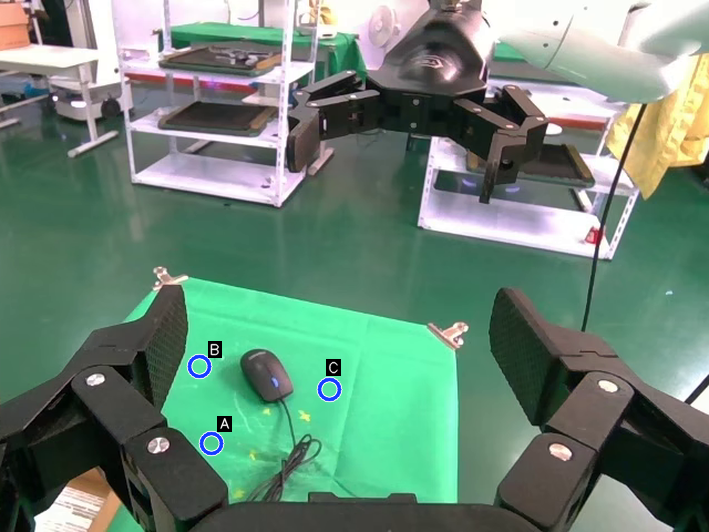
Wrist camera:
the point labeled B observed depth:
74 centimetres
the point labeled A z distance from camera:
63 centimetres
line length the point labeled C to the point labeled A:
19 centimetres
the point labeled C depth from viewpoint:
73 centimetres
